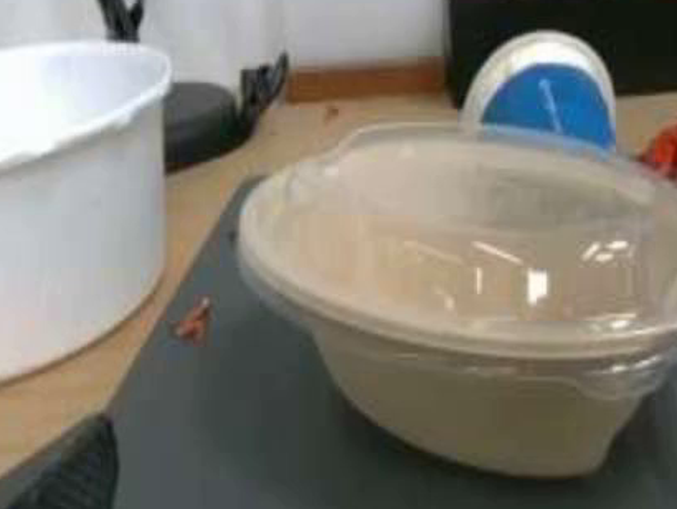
Input: Between the point at (27, 232) and the beige shallow bowl near (496, 293), which is nearer the lens?
Output: beige shallow bowl near (496, 293)
Input: The point at (372, 427) is less than 20 cm from camera, true? (yes/no)
Output: no
Input: the point at (580, 233) further than 60 cm from cam
(yes/no)
Output: no
